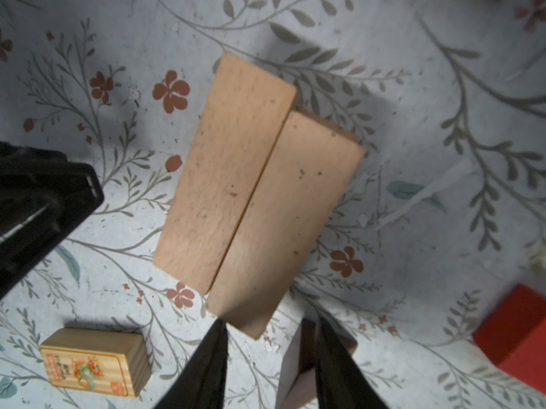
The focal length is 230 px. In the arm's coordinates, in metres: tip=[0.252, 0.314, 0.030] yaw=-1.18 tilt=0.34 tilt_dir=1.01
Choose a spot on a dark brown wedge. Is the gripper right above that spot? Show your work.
Dark brown wedge: pixel (295, 368)
Spot straight below the gripper: (277, 300)
Gap right in the picture ≈ 0.011 m
Gap up in the picture ≈ -0.013 m
Picture right, in the arm's axes = (cos(yaw), sin(yaw)) = (cos(-1.18), sin(-1.18)) = (0.381, -0.925)
Picture up, in the arm's axes = (-sin(yaw), cos(yaw)) = (0.925, 0.381)
Move = gap right × picture right + gap up × picture up = 0.011 × (0.381, -0.925) + (-0.013) × (0.925, 0.381) = (-0.008, -0.015) m
Target = tip + move = (0.252, 0.314) + (-0.008, -0.015) = (0.244, 0.299) m
Distance to move = √((-0.008)² + (-0.015)²) = 0.017 m
Lined up (within 0.02 m)? 0.017 < 0.02, so yes
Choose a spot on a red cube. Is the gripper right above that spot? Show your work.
Red cube: pixel (544, 339)
Spot straight below the gripper: (277, 300)
Gap right in the picture ≈ 0.097 m
Gap up in the picture ≈ 0.008 m (as if seen from straight overhead; perspective puts the point's pixel below the landing spot)
Picture right, in the arm's axes = (cos(yaw), sin(yaw)) = (cos(-1.18), sin(-1.18)) = (0.381, -0.925)
Picture up, in the arm's axes = (-sin(yaw), cos(yaw)) = (0.925, 0.381)
Move = gap right × picture right + gap up × picture up = 0.097 × (0.381, -0.925) + 0.008 × (0.925, 0.381) = (0.044, -0.087) m
Target = tip + move = (0.252, 0.314) + (0.044, -0.087) = (0.296, 0.227) m
Distance to move = √(0.044² + (-0.087)²) = 0.097 m
Lined up (within 0.02 m)? 0.097 ≥ 0.02, so no
